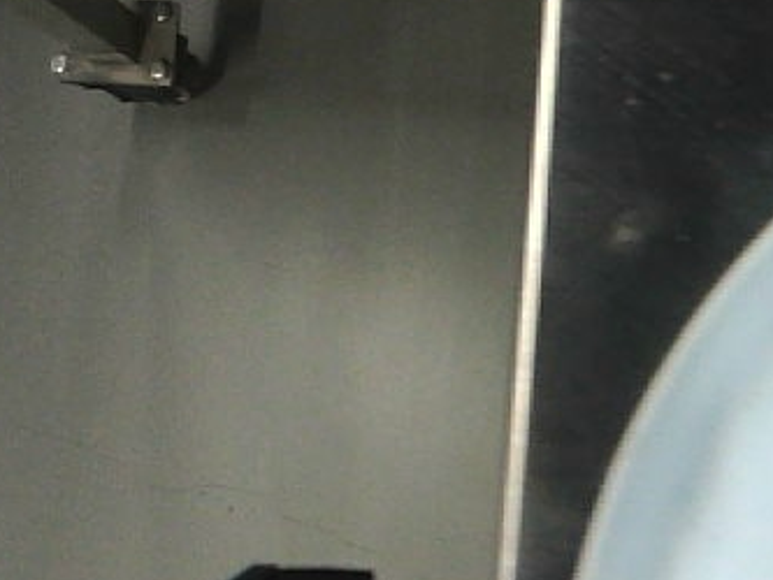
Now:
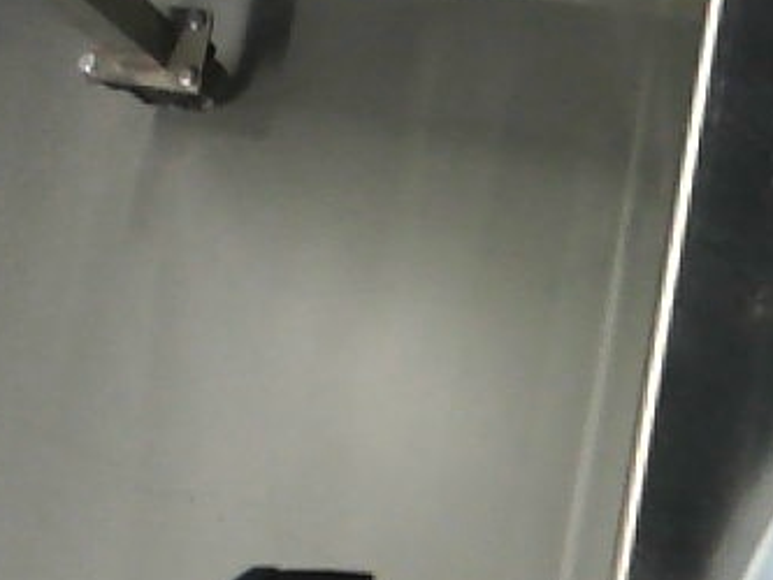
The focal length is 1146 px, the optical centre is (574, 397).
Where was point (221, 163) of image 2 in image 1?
[203, 156]
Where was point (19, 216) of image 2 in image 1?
[9, 225]
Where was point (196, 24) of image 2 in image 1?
[162, 16]
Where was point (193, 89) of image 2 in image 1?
[166, 82]
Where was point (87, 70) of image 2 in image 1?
[59, 72]
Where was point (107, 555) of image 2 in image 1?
[125, 553]
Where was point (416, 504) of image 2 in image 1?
[423, 480]
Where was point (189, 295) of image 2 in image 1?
[182, 290]
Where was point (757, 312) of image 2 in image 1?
[622, 234]
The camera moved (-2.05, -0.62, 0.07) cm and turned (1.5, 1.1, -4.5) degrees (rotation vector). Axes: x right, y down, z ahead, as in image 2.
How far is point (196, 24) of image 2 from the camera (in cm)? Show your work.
Same point in image 1: (162, 16)
Lens distortion: small
Without the rotation = (162, 16) rotated by (-1.5, -1.1, 4.5) degrees = (171, 15)
Parallax in x = 171 − 196 = -25 px
Pixels from centre = 171 − 574 = -403 px
Depth = (focal length × move right − pixels from centre × move ahead) ÷ parallax = (1146 × (-2.05) − (-403) × 0.07) ÷ (-25) = (-2349.3 − (-28.21)) ÷ (-25) = -2321.09 ÷ (-25) = 92.8 cm
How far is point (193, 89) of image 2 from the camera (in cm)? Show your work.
Same point in image 1: (166, 82)
Lens distortion: small
Without the rotation = (166, 82) rotated by (-1.5, -1.1, 4.5) degrees = (169, 80)
Parallax in x = 169 − 193 = -24 px
Pixels from centre = 169 − 574 = -405 px
Depth = (focal length × move right − pixels from centre × move ahead) ÷ parallax = (1146 × (-2.05) − (-405) × 0.07) ÷ (-24) = (-2349.3 − (-28.35)) ÷ (-24) = -2320.95 ÷ (-24) = 96.7 cm
